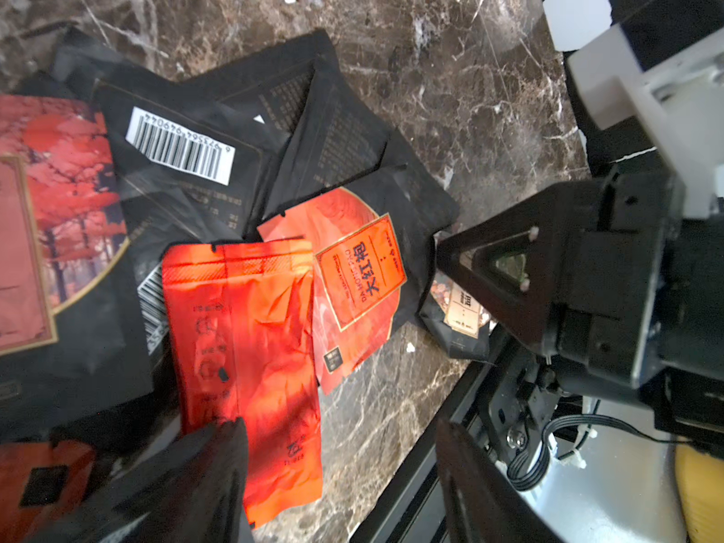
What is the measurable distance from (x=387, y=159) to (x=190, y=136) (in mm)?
105

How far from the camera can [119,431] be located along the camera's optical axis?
3.88 inches

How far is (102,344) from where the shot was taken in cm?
8.8

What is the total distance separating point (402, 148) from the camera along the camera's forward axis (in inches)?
7.40

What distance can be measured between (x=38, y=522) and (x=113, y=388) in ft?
0.130

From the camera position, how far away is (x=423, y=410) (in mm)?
186

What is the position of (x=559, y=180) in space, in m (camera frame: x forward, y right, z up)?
(0.319, 0.202, 0.088)

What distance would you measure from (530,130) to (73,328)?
0.343 meters

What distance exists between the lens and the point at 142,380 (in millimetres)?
93

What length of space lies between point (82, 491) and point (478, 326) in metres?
0.200

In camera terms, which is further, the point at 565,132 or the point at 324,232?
the point at 565,132

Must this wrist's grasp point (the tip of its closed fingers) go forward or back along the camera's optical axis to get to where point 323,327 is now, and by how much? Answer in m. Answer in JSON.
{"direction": "forward", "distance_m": 0.044}

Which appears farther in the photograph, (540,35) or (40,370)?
(540,35)

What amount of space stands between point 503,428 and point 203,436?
7.59 inches

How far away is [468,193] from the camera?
225mm

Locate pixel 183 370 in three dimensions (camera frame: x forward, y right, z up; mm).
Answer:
(100, -60, -31)

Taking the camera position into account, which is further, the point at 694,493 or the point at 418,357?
the point at 694,493

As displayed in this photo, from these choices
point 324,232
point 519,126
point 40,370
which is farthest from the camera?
point 519,126

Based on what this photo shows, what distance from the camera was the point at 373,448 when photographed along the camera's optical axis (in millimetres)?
162

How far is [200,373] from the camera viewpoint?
0.335 ft

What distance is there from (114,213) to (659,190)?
17.2 cm

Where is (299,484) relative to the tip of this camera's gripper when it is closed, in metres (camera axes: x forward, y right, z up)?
(0.032, -0.022, -0.035)

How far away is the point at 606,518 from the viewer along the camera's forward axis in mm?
328

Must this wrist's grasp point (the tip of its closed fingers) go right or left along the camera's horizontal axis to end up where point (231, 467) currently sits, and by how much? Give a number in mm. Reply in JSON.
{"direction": "left", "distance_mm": 31}

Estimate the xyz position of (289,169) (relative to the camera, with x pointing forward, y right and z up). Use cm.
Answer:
(14.0, -3.4, 4.5)

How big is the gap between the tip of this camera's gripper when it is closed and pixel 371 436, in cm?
7.3

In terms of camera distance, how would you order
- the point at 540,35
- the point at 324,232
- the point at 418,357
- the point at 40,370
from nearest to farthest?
1. the point at 40,370
2. the point at 324,232
3. the point at 418,357
4. the point at 540,35
